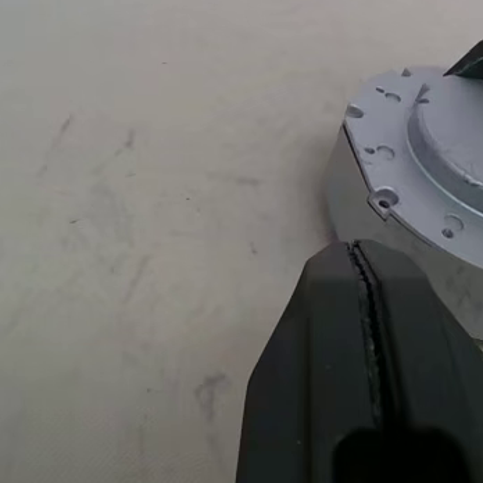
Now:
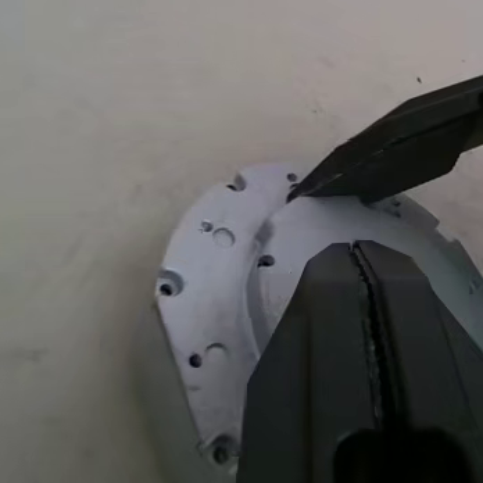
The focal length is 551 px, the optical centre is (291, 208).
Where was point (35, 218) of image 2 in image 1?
[262, 110]
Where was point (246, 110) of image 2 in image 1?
[423, 64]
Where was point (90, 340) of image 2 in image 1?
[297, 183]
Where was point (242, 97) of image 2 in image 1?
[420, 55]
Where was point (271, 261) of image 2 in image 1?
[437, 114]
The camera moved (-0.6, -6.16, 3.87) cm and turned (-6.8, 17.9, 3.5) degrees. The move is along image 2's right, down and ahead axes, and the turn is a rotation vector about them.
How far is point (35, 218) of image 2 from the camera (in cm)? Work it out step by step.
In image 1: (262, 110)
Lens distortion: small
Without the rotation = (262, 110) rotated by (6.8, -17.9, -3.5) degrees = (68, 38)
Shift in y = 38 - 218 = -180 px
Pixels from centre = 38 - 208 = -170 px
Depth = (focal length * move down - pixels from centre * move ahead) / shift = (551 * (-6.16) - (-170) * 3.87) / (-180) = (-3394.16 - (-657.9)) / (-180) = -2736.26 / (-180) = 15.2 cm
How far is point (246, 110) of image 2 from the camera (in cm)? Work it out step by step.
In image 1: (423, 64)
Lens distortion: small
Without the rotation = (423, 64) rotated by (6.8, -17.9, -3.5) degrees = (239, -7)
Shift in y = -7 - 110 = -117 px
Pixels from centre = -7 - 208 = -215 px
Depth = (focal length * move down - pixels from centre * move ahead) / shift = (551 * (-6.16) - (-215) * 3.87) / (-117) = (-3394.16 - (-832.05)) / (-117) = -2562.11 / (-117) = 21.9 cm
